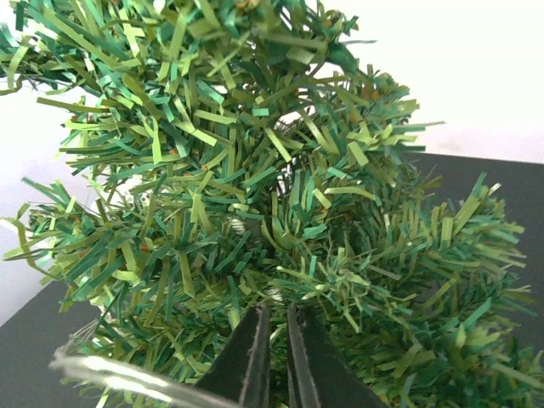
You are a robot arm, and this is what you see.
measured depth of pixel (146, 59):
0.09 m.
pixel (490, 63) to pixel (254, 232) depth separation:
0.31 m.
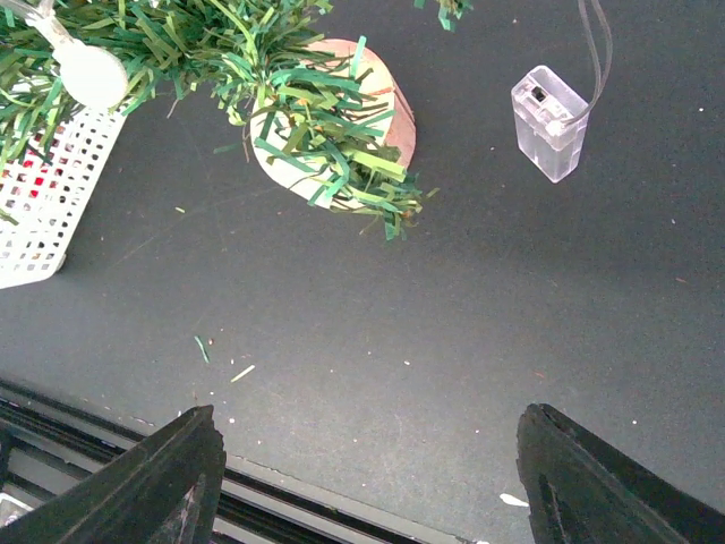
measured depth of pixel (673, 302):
0.23 m.
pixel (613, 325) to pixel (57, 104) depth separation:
0.10 m.
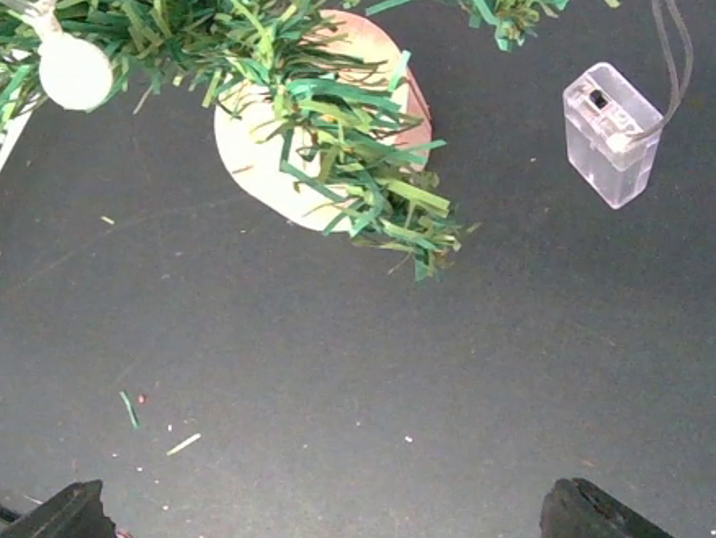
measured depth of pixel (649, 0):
0.30 m.
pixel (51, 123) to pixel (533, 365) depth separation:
0.11 m.
